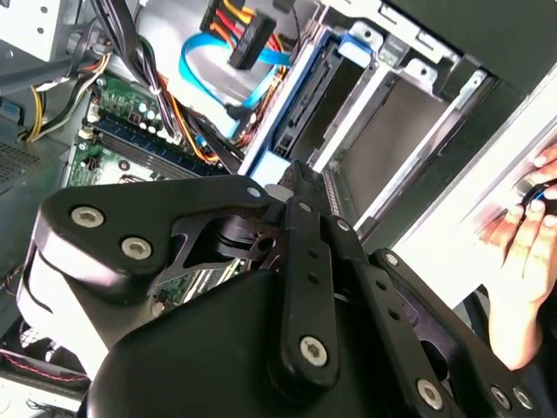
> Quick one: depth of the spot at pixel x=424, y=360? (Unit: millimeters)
74 mm
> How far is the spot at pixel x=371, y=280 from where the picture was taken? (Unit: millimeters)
95 mm
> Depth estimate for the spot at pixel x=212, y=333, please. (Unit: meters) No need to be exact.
0.07 m
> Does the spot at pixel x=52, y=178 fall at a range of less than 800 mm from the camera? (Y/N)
Y
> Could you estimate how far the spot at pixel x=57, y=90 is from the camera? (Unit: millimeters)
330 mm
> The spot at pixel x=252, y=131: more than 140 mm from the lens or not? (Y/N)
Y
